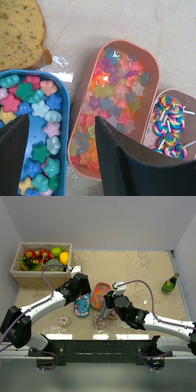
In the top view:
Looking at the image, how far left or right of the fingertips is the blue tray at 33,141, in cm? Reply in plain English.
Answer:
My estimate is 4.5 cm to the left.
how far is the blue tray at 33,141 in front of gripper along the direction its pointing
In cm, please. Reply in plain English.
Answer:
I'd say 3.8 cm.
